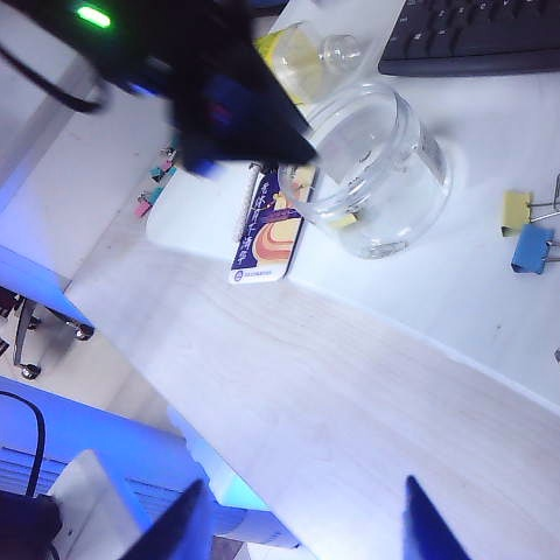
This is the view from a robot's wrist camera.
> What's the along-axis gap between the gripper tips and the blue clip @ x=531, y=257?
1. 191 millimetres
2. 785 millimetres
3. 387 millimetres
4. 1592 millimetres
1. 191 millimetres
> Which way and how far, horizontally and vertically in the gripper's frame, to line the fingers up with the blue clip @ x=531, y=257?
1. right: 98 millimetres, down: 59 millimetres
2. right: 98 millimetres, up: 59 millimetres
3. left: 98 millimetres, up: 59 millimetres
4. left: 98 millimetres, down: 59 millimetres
1. right: 98 millimetres, down: 59 millimetres
